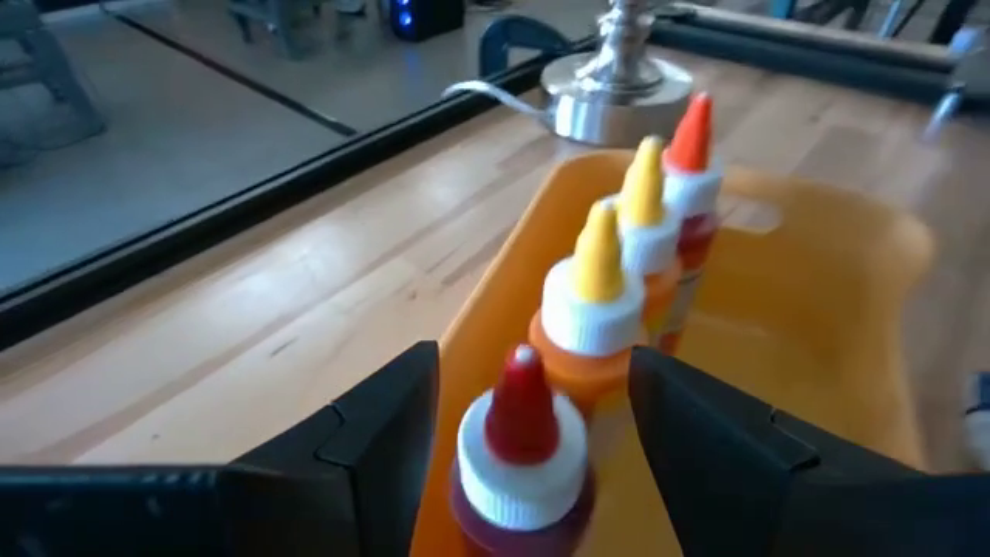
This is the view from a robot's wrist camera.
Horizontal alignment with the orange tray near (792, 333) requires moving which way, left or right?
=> right
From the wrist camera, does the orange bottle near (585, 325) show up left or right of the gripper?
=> right
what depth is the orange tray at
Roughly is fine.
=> roughly 24 centimeters
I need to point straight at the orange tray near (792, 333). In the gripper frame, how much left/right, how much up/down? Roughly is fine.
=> 13 centimeters to the right, 5 centimeters down
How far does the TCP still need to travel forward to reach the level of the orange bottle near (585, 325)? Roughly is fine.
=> roughly 3 centimeters
